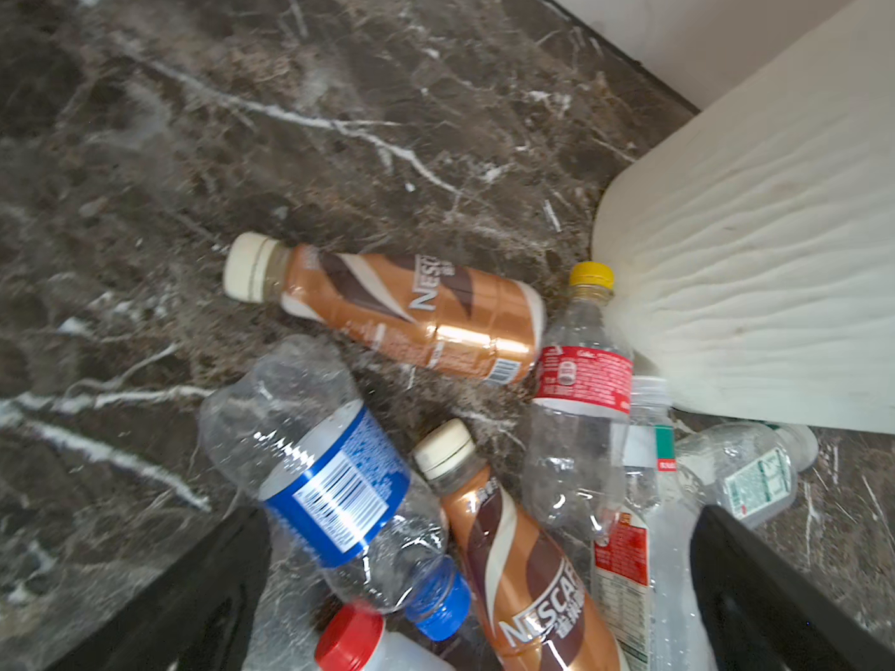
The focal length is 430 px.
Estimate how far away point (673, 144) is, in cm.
30.9
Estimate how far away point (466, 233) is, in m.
0.302
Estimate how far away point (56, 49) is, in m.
0.214
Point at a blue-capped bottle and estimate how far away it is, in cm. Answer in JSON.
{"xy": [293, 437], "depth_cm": 17.7}
